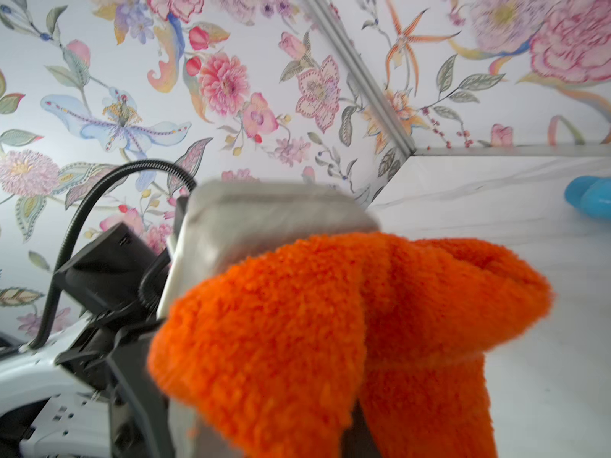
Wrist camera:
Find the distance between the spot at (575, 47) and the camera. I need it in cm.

35 cm

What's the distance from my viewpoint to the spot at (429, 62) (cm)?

54 cm

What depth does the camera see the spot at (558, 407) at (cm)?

27 cm

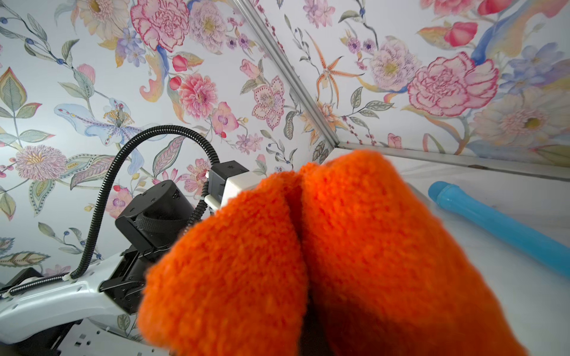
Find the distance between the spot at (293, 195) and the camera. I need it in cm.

7 cm

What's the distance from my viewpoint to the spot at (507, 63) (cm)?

32 cm

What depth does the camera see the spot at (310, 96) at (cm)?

78 cm

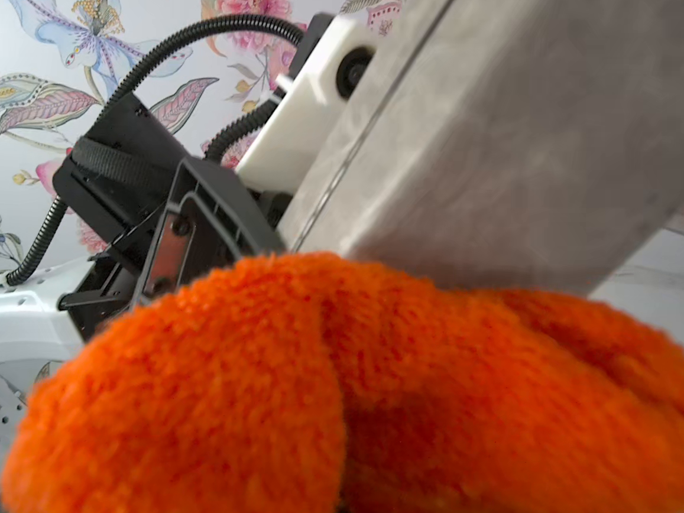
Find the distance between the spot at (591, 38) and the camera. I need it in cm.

7 cm

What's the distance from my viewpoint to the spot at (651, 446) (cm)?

7 cm

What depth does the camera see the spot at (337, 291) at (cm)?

7 cm

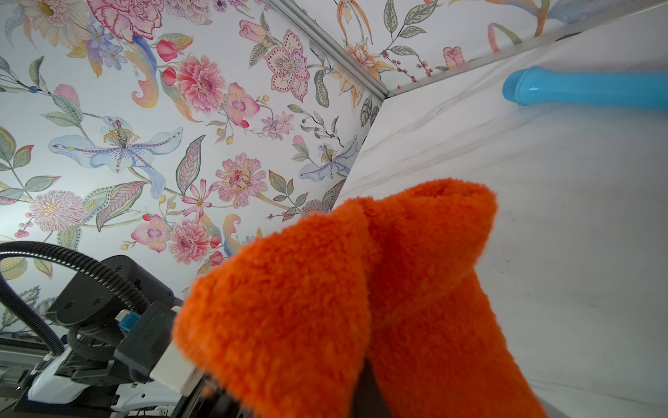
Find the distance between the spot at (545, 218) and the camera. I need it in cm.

28 cm

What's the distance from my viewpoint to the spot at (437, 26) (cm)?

50 cm

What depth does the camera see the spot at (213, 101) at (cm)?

65 cm

